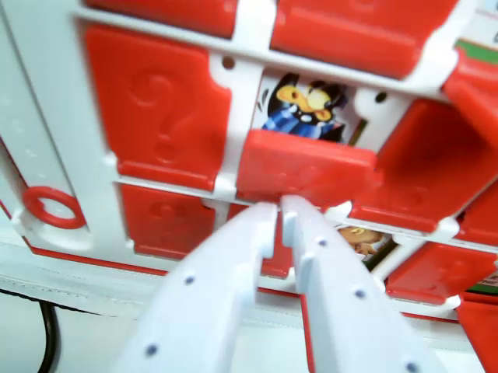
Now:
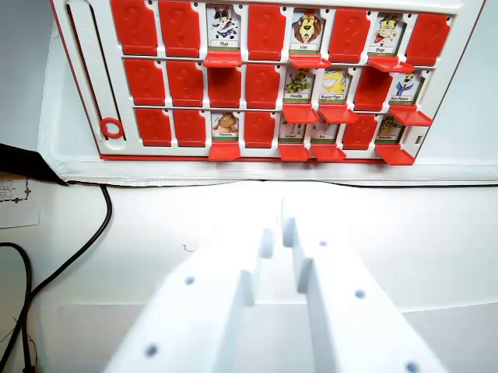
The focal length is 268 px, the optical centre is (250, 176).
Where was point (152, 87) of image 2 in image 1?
[185, 142]
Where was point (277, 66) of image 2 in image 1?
out of view
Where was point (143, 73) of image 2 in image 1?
[161, 94]
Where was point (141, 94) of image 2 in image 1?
[144, 154]
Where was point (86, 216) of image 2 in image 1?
[9, 345]
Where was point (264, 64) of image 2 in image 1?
out of view
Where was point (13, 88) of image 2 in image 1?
out of view
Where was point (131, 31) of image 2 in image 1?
out of view
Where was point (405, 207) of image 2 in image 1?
out of view
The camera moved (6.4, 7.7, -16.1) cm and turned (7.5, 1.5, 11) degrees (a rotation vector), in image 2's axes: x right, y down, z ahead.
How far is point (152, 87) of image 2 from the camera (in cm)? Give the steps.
In image 1: (185, 142)
Lens distortion: small
With the camera's turn undone = (185, 142) rotated by (-7.5, -1.5, -11) degrees = (176, 191)
Parallax in y = 191 − 87 = 104 px
Pixels from centre = 191 − 176 = 15 px
Depth = (focal length × move down − pixels from centre × move ahead) / parallax = (268 × 7.7 − 15 × (-16.1)) / 104 = (2063.6 − (-241.5)) / 104 = 2305.1 / 104 = 22.2 cm
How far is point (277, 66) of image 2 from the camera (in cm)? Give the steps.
In image 1: out of view, so can't triangulate
Depth by eye ≈ 22.3 cm
